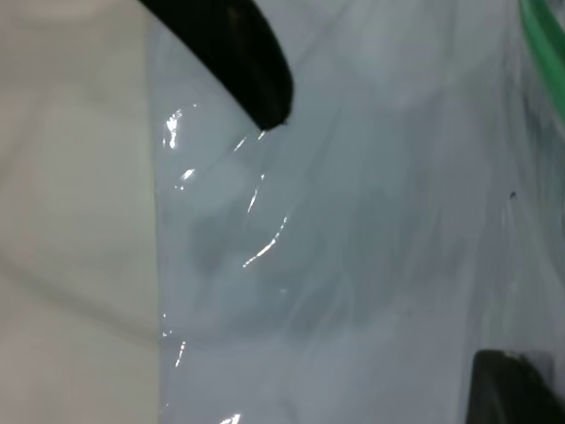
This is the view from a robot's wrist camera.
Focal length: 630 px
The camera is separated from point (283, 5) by 13.1 in.
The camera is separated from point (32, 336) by 11.0 in.
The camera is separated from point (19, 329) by 11.1 in.
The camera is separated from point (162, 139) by 12.3 in.
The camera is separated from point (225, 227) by 11.4 in.
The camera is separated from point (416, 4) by 12.8 in.
